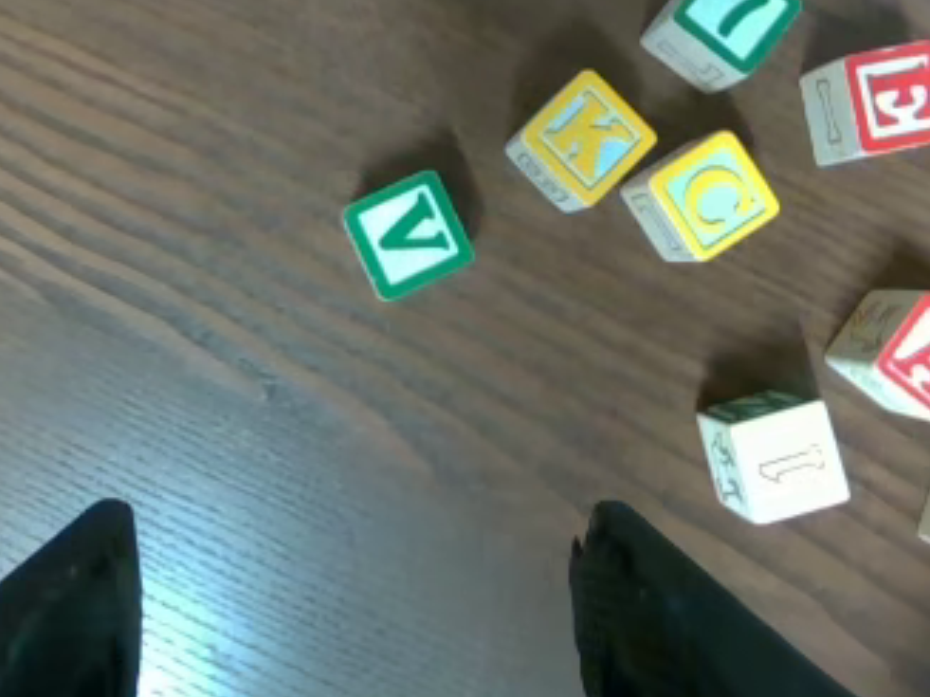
How far are the fingers' ends from the yellow-faced cube located at column 581, row 143? Give it in centimeters.
It measures 19.7 cm.
Relative to the gripper, how far over to the left or right is the green-faced cube located at column 405, row 226? Give it in centimeters.
Roughly 1.6 cm right.
Along the line the hand is pointing, how far ahead of the fingertips does the green-faced cube located at column 405, row 226 lie? Give it in centimeters.
The green-faced cube located at column 405, row 226: 17.2 cm.
